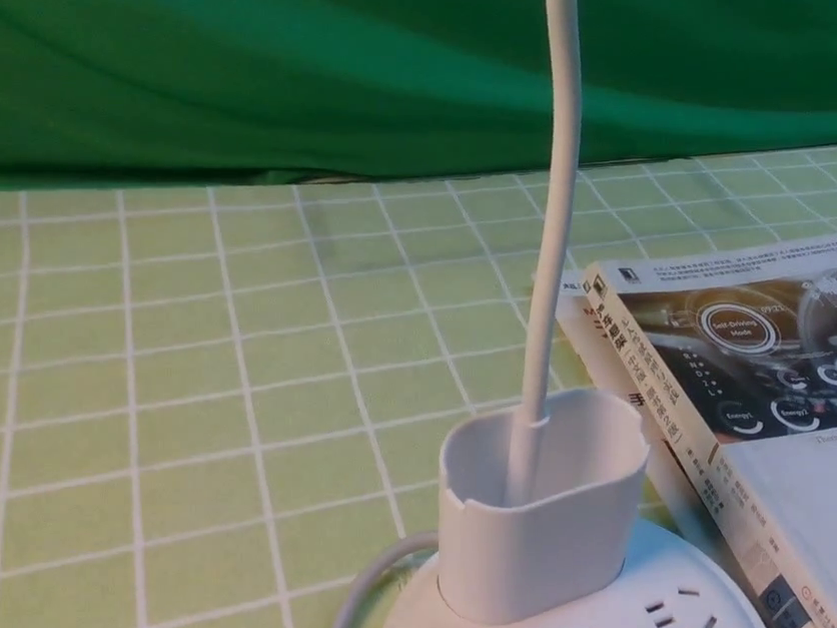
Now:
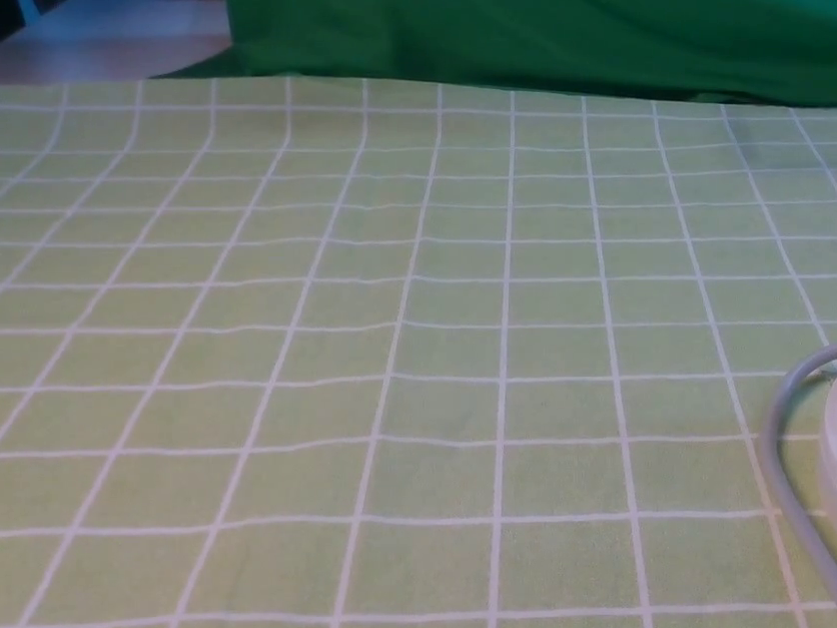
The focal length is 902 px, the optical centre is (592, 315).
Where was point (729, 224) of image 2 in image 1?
[296, 362]
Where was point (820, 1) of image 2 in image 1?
[387, 70]
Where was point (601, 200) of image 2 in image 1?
[138, 345]
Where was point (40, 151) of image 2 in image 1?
out of view
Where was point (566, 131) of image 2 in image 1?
[97, 240]
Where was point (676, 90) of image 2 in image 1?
[239, 169]
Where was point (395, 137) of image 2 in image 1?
out of view
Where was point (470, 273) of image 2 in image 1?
out of view
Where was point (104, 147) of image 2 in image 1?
out of view
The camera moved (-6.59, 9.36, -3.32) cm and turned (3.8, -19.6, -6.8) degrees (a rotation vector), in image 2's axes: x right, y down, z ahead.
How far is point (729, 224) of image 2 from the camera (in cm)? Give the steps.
Match in image 1: (296, 362)
Lens distortion: small
Without the rotation = (296, 362) rotated by (-3.8, 19.6, 6.8) degrees = (607, 403)
Disparity in y = 403 - 224 = 179 px
Pixels from centre = 403 - 315 = 88 px
Depth = (focal length * move down - pixels from centre * move ahead) / disparity = (902 * 9.36 - 88 * (-3.32)) / 179 = (8442.72 - (-292.16)) / 179 = 8734.88 / 179 = 48.8 cm
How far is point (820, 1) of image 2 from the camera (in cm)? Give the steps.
Match in image 1: (387, 70)
Lens distortion: small
Without the rotation = (387, 70) rotated by (-3.8, 19.6, 6.8) degrees = (726, 133)
Disparity in y = 133 - 1 = 132 px
Pixels from centre = 133 - 315 = -182 px
Depth = (focal length * move down - pixels from centre * move ahead) / disparity = (902 * 9.36 - (-182) * (-3.32)) / 132 = (8442.72 - 604.24) / 132 = 7838.48 / 132 = 59.4 cm
